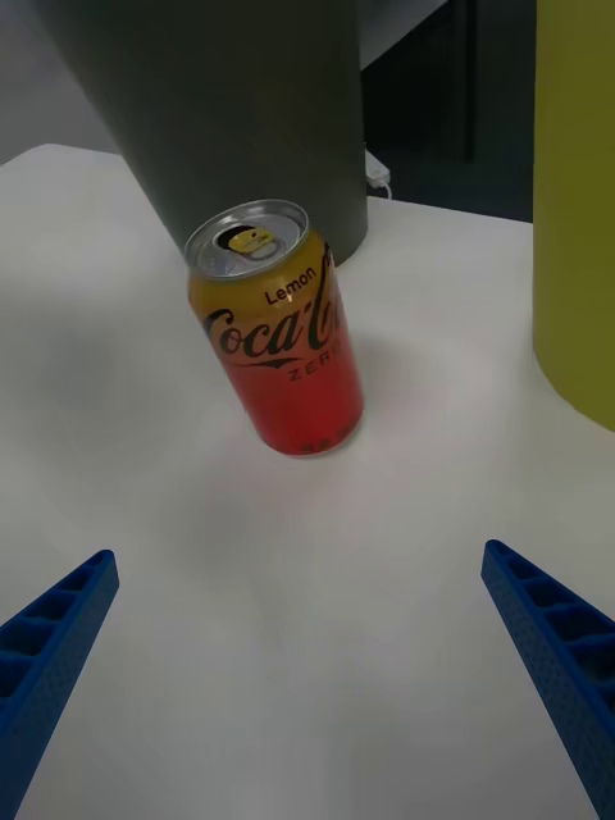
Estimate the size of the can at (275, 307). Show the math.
True span ~ 13.4 cm
Edges: (227, 210), (342, 442)
Span in pixels = sqrt((342 - 227)**2 + (442 - 210)**2) = 259 px
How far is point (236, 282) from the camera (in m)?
0.203
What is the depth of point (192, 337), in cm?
39.7
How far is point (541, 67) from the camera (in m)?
0.178
